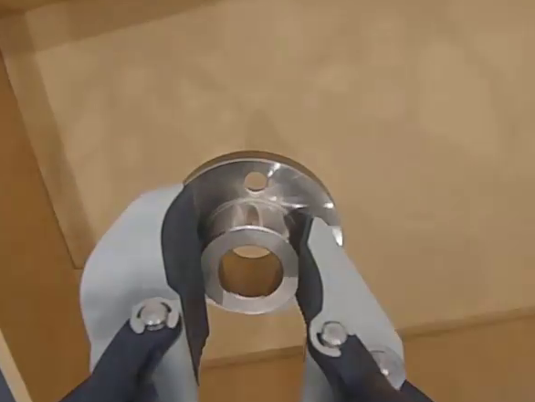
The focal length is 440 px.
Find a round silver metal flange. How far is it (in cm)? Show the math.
Position in the image: (244, 194)
Endpoints: (252, 152), (282, 306)
Size in pixels = √((282 - 252)² + (306 - 152)²) = 157 px
Real size ≈ 4.9 cm
Depth = focal length × real size / size in pixels = 440 × 4.9 / 157 = 13.7 cm
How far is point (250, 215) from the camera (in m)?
0.133
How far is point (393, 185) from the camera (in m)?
0.211
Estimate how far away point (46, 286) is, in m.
0.210
